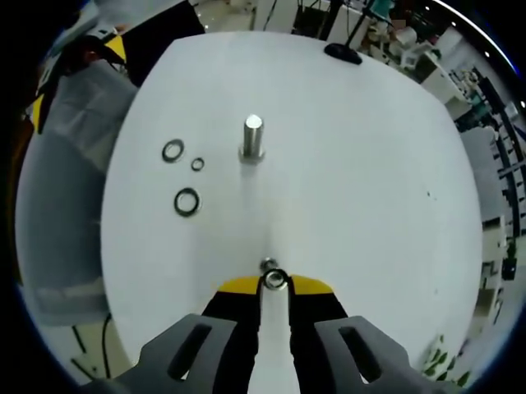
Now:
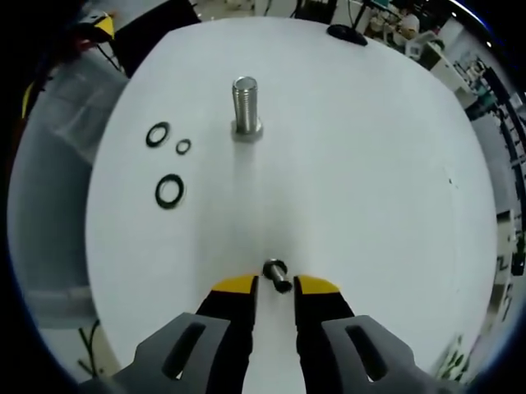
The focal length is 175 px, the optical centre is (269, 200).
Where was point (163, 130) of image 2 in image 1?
[178, 147]
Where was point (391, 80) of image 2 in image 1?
[383, 99]
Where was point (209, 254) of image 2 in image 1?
[221, 254]
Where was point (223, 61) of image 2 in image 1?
[229, 80]
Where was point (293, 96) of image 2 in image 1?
[291, 121]
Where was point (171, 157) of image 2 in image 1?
[187, 172]
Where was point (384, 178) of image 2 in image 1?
[365, 194]
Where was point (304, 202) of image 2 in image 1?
[297, 214]
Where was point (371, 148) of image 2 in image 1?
[355, 168]
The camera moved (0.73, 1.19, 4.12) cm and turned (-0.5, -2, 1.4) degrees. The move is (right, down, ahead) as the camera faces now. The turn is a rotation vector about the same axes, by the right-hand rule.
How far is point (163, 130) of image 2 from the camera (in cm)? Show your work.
In image 1: (178, 147)
Lens distortion: too large to triangulate
Depth ≈ 16.6 cm
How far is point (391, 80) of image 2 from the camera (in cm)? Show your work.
In image 1: (383, 99)
Lens distortion: too large to triangulate
Depth ≈ 22.7 cm
